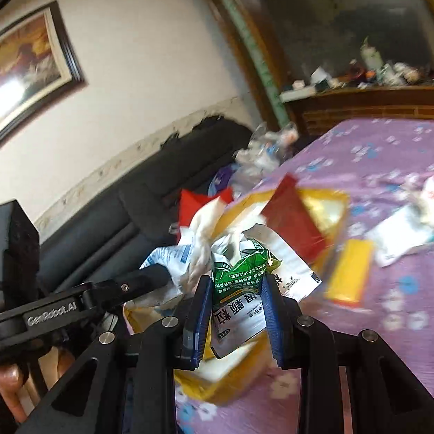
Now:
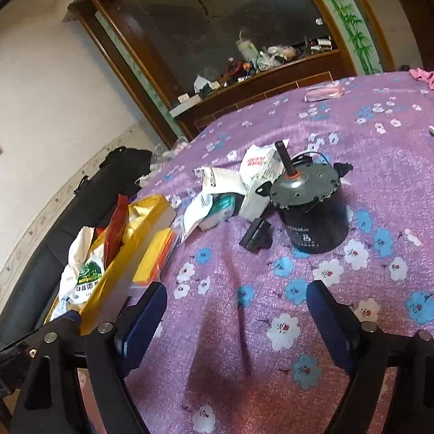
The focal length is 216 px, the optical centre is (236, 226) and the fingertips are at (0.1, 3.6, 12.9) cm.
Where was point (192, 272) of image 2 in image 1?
[401, 302]
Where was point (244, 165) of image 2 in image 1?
[426, 196]
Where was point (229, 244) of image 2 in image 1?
out of view
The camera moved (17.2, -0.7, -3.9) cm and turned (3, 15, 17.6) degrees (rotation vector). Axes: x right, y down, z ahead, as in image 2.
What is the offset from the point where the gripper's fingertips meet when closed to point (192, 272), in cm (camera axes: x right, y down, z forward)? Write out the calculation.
In image 1: (401, 302)
Lens distortion: too large to triangulate
Depth by eye ~ 23.0 cm
Right of the camera ~ -4.8 cm
Down from the camera ~ 5.1 cm
From the fingertips = (right, down, depth) - fingertips = (-4.8, 5.1, 23.0) - (0.1, 3.6, 12.9) = (-4.9, 1.5, 10.1) cm
Is that point where the fingertips would close? no
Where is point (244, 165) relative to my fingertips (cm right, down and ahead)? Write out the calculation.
In image 1: (426, 196)
Lens distortion: too large to triangulate
Depth by eye ~ 33.0 cm
Right of the camera ~ 1.2 cm
Down from the camera ~ -9.6 cm
From the fingertips = (right, down, depth) - fingertips = (1.2, -9.6, 33.0) - (0.1, 3.6, 12.9) = (1.1, -13.2, 20.1) cm
Is that point where the fingertips would close? no
